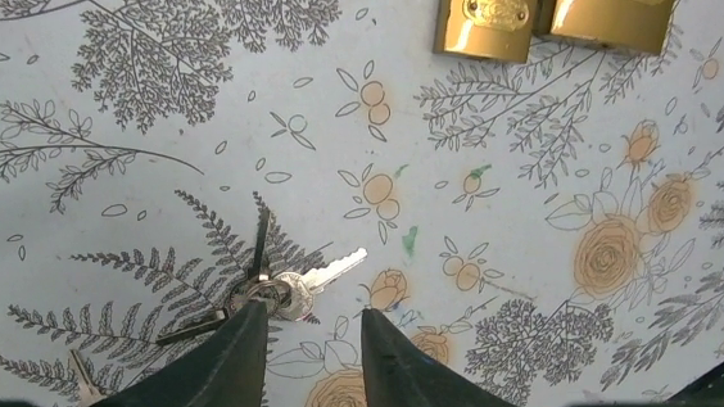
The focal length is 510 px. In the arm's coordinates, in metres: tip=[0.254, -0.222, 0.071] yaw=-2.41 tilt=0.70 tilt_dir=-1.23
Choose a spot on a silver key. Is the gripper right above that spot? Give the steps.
Silver key: pixel (308, 284)
Where the gripper would land: (273, 271)
Error right in the picture ≈ 0.015 m
Error up in the picture ≈ -0.006 m
Picture right, in the arm's axes = (cos(yaw), sin(yaw)) = (cos(-2.41), sin(-2.41)) = (-0.744, -0.668)
Picture up, in the arm's axes = (-sin(yaw), cos(yaw)) = (0.668, -0.744)
Move = error right * picture right + error up * picture up = 0.015 * (-0.744, -0.668) + (-0.006) * (0.668, -0.744) = (-0.015, -0.006) m
Goal = tip + move = (0.254, -0.222) + (-0.015, -0.006) = (0.239, -0.228) m
Distance to move = sqrt((-0.015)^2 + (-0.006)^2) = 0.016 m
Lined up (within 0.02 m)? 0.016 < 0.02, so yes
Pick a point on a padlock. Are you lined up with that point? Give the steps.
Padlock: pixel (488, 1)
Where the gripper would land: (273, 271)
Error right in the picture ≈ 0.078 m
Error up in the picture ≈ 0.101 m
Picture right, in the arm's axes = (cos(yaw), sin(yaw)) = (cos(-2.41), sin(-2.41)) = (-0.744, -0.668)
Picture up, in the arm's axes = (-sin(yaw), cos(yaw)) = (0.668, -0.744)
Move = error right * picture right + error up * picture up = 0.078 * (-0.744, -0.668) + 0.101 * (0.668, -0.744) = (0.009, -0.127) m
Goal = tip + move = (0.254, -0.222) + (0.009, -0.127) = (0.263, -0.349) m
Distance to move = sqrt(0.009^2 + (-0.127)^2) = 0.127 m
Lined up (within 0.02 m)? 0.127 >= 0.02, so no
